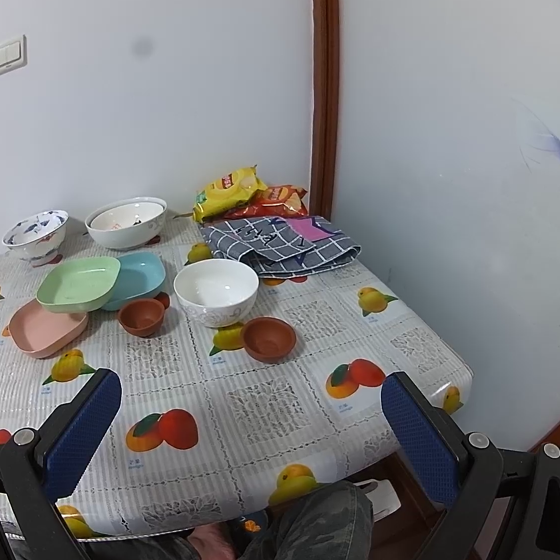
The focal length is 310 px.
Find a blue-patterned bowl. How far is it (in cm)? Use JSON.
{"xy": [41, 243], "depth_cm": 54.2}
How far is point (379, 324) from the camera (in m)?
0.45
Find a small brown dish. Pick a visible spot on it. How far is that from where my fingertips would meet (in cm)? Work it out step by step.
Where the fingertips would meet: pixel (254, 370), depth ≈ 12.9 cm
Small brown dish: pixel (269, 340), depth ≈ 41.1 cm
Ahead = object depth − fingertip depth = 41.1 − 12.9 = 28.2 cm
Right of the fingertips ≈ 2.2 cm
Down from the fingertips ≈ 3.8 cm
Total distance = √(ahead² + right² + down²) = √(28.2² + 2.2² + 3.8²) = 28.5 cm
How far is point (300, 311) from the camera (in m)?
0.47
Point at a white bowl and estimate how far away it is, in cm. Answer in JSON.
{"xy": [216, 292], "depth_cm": 47.9}
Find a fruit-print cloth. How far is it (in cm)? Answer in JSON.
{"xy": [288, 427], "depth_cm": 31.4}
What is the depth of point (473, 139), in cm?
37.5
